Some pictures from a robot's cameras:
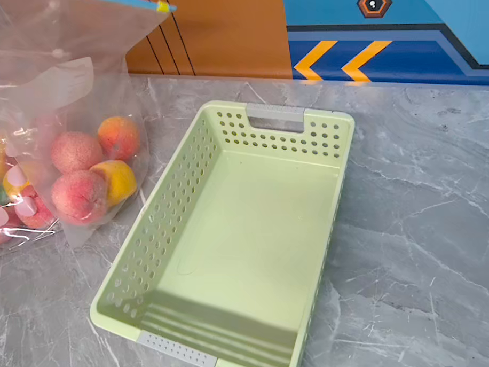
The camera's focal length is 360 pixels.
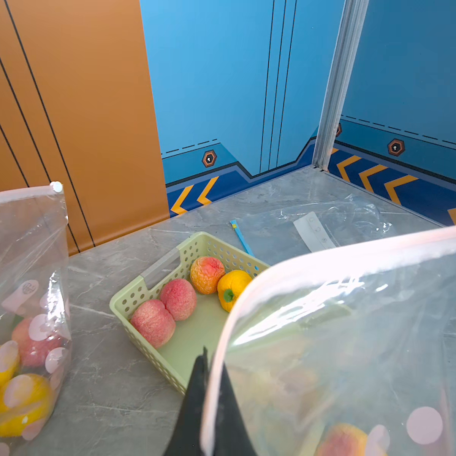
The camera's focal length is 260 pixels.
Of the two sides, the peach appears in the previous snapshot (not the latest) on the left.
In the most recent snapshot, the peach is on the left.
